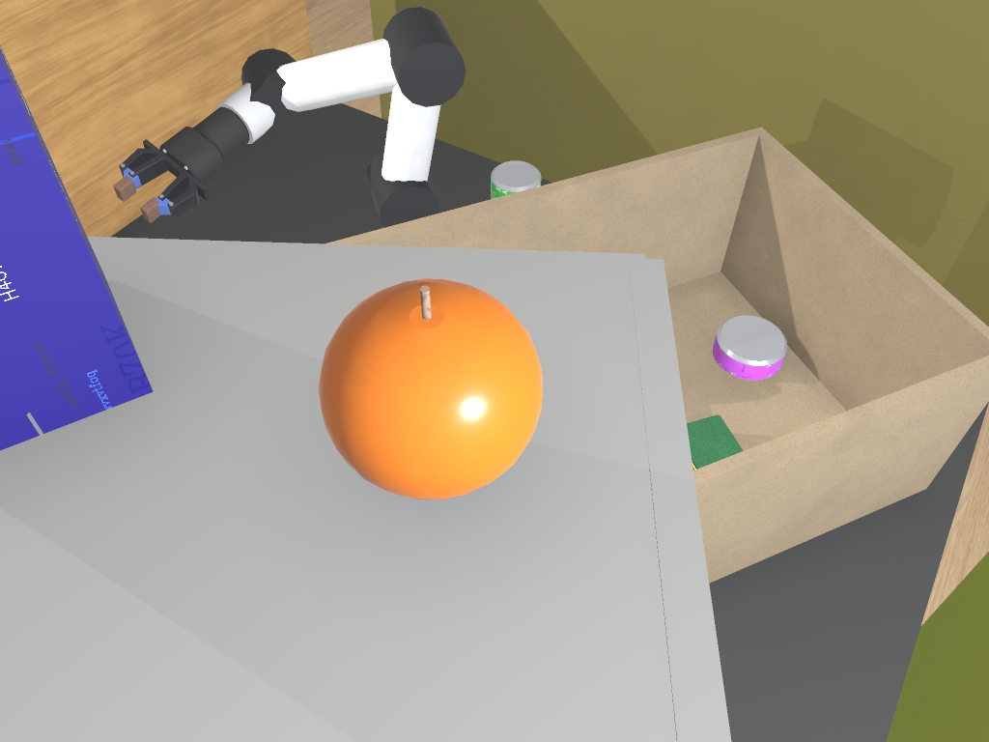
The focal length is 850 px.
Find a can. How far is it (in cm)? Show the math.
Location: (749, 347)
Edge pixels: (715, 336), (782, 358)
Apparent span = √((782 - 715)² + (358 - 336)²) = 71 px
Actual span ≈ 8.2 cm
Depth = focal length × actual span / apparent span = 850 × 8.2 / 71 = 98.2 cm
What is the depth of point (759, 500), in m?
0.764
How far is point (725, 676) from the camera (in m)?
0.803
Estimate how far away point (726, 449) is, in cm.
93.1
